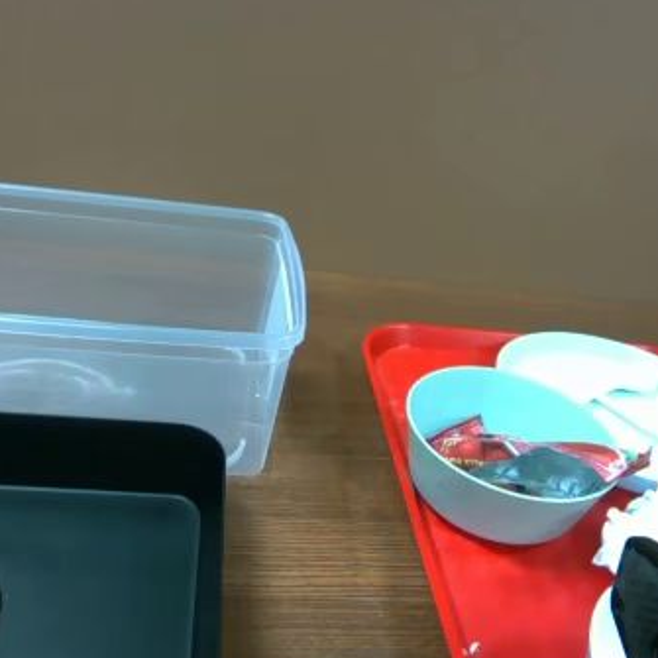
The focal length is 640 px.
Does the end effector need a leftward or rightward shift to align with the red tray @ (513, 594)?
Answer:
right
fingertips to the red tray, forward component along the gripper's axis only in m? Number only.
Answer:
0.156
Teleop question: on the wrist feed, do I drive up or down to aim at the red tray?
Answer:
down
